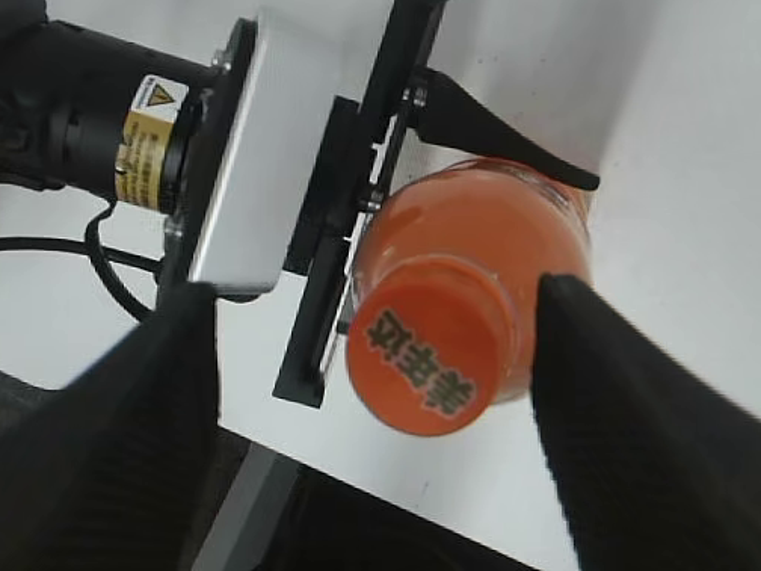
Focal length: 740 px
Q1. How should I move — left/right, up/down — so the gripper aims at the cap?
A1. 1.0 centimetres right, then 1.3 centimetres down

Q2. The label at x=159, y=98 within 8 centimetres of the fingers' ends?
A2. no

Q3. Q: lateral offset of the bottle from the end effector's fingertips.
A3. 1.8 centimetres right

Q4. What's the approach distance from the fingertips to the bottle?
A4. 3.9 centimetres

